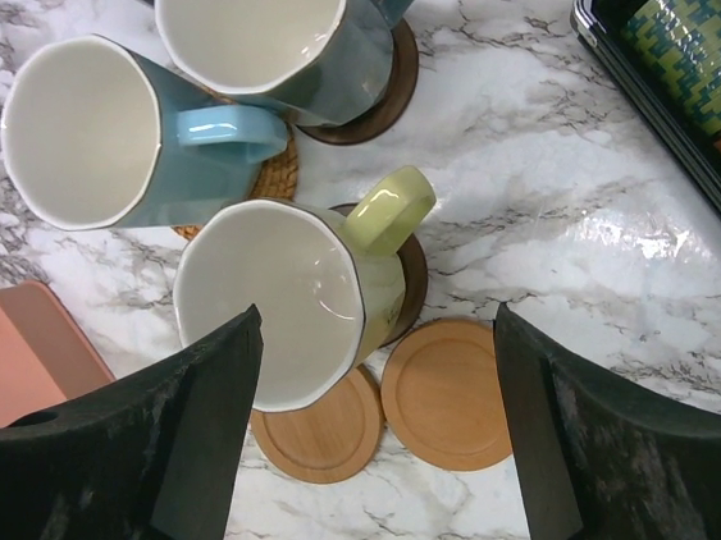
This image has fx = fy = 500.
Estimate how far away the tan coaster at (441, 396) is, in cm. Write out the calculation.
Physical size ≈ 8.8 cm
Edges: (430, 324), (453, 469)
Apparent size = sqrt((453 - 430)^2 + (469 - 324)^2) = 147 px
Depth = focal length * physical size / apparent size = 500 * 8.8 / 147 = 29.9 cm
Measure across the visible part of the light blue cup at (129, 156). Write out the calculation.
Physical size ≈ 7.4 cm
Edges: (99, 227), (168, 70)
Apparent size = sqrt((168 - 99)^2 + (227 - 70)^2) = 171 px
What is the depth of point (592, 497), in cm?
7.8
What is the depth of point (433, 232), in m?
0.299
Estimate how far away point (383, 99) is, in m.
0.295
